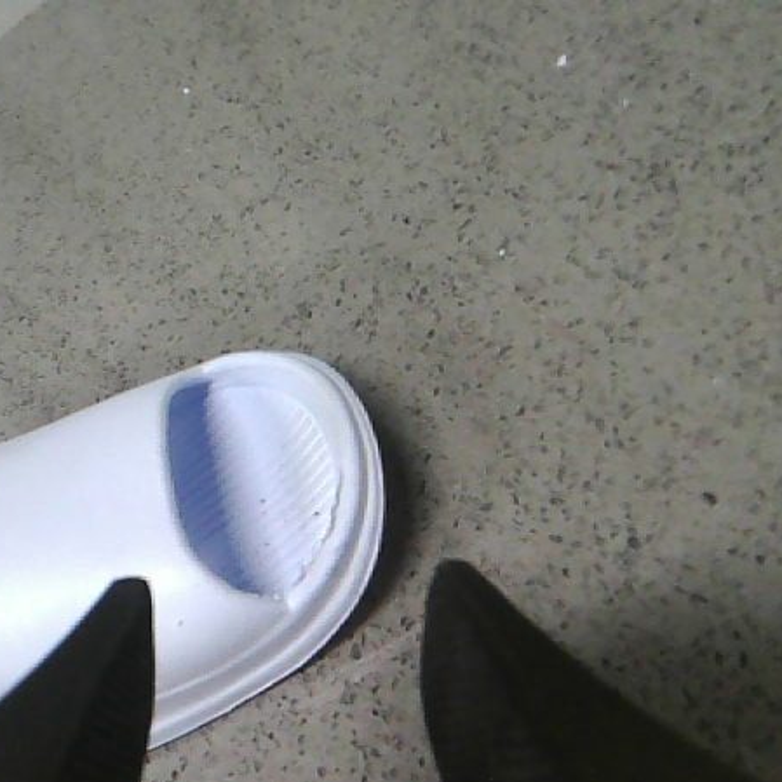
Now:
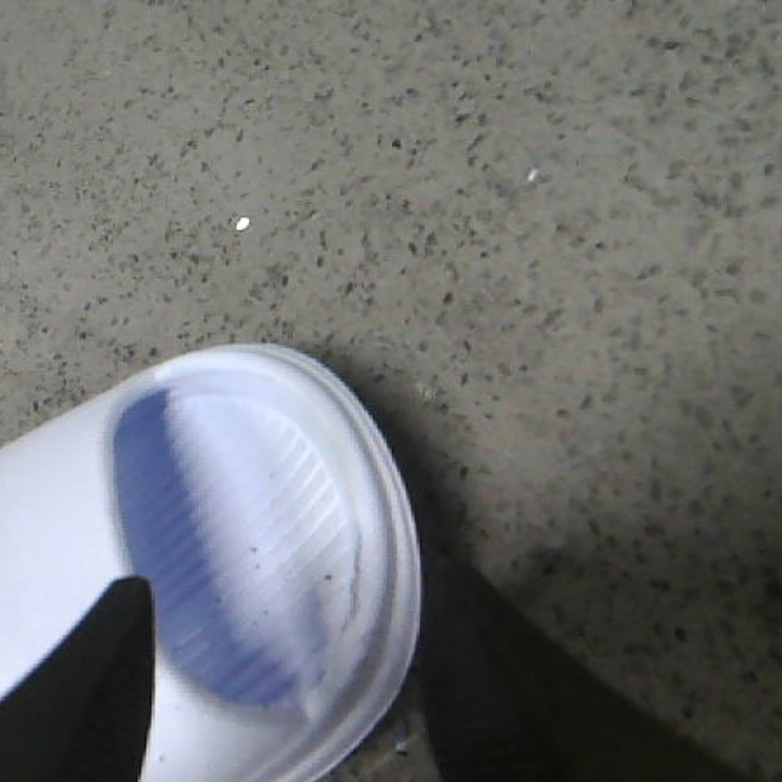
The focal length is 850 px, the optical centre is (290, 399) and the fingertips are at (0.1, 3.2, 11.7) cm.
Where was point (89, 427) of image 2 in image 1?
[150, 399]
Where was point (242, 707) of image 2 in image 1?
[243, 594]
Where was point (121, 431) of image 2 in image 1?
[173, 407]
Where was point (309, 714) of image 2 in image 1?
[290, 607]
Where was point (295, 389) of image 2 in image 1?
[308, 380]
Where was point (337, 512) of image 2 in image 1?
[328, 468]
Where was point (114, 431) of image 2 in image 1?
[168, 405]
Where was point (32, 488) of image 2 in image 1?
[104, 435]
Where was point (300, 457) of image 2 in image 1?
[306, 430]
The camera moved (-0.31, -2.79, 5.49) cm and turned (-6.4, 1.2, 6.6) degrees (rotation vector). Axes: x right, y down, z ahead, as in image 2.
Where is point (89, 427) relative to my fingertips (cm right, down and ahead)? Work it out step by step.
Match in image 1: (150, 399)
Lens distortion: small
Without the rotation = (150, 399) rotated by (6.4, -1.2, -6.6) degrees = (126, 321)
Disparity in y = 321 - 427 = -106 px
Pixels from centre = 321 - 399 = -78 px
Depth = (focal length * move down - pixels from centre * move ahead) / disparity = (850 * (-2.79) - (-78) * 5.49) / (-106) = (-2371.5 - (-428.22)) / (-106) = -1943.28 / (-106) = 18.3 cm
Right of the camera = (x - centre x) * depth / focal length = (89 - 290) * 18.3 / 850 = -4.3 cm
Down from the camera = (y - centre y) * depth / focal length = (427 - 399) * 18.3 / 850 = 0.6 cm
Offset = (right, down, depth) - fingertips = (-4.3, 0.6, 18.3) - (0.1, 3.2, 11.7) = (-4.4, -2.6, 6.6) cm
If I closed now, would that point be between the fingertips? no
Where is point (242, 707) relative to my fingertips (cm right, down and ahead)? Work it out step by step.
Match in image 1: (243, 594)
Lens distortion: small
Without the rotation = (243, 594) rotated by (6.4, -1.2, -6.6) degrees = (243, 502)
Disparity in y = 502 - 707 = -205 px
Pixels from centre = 502 - 399 = 103 px
Depth = (focal length * move down - pixels from centre * move ahead) / disparity = (850 * (-2.79) - 103 * 5.49) / (-205) = (-2371.5 - 565.47) / (-205) = -2936.97 / (-205) = 14.3 cm
Right of the camera = (x - centre x) * depth / focal length = (242 - 290) * 14.3 / 850 = -0.8 cm
Down from the camera = (y - centre y) * depth / focal length = (707 - 399) * 14.3 / 850 = 5.2 cm
Offset = (right, down, depth) - fingertips = (-0.8, 5.2, 14.3) - (0.1, 3.2, 11.7) = (-0.9, 2.0, 2.6) cm
If I closed now, would that point be between the fingertips? no
